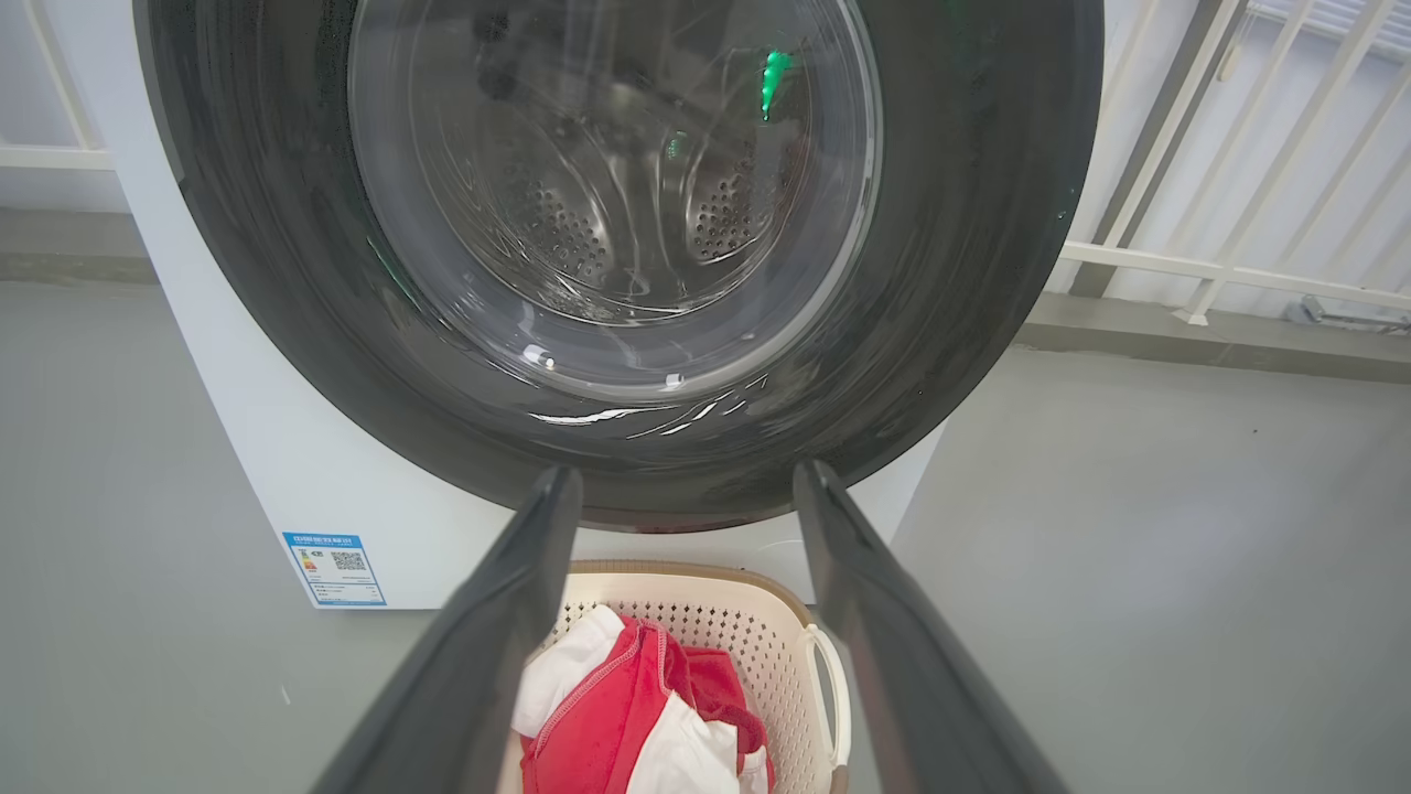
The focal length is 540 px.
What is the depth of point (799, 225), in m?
0.377
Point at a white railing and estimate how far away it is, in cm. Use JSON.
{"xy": [1271, 213], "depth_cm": 125.0}
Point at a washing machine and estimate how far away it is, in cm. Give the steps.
Location: (394, 180)
Endpoints: (171, 304), (1031, 304)
Span in pixels = 1031 - 171 = 860 px
Physical span: about 56.5 cm
Distance = focal length * physical span / span in pixels = 540 * 56.5 / 860 = 35.5 cm
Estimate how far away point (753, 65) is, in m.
0.321
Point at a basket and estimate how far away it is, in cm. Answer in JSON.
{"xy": [722, 608], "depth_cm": 50.9}
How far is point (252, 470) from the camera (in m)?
0.425
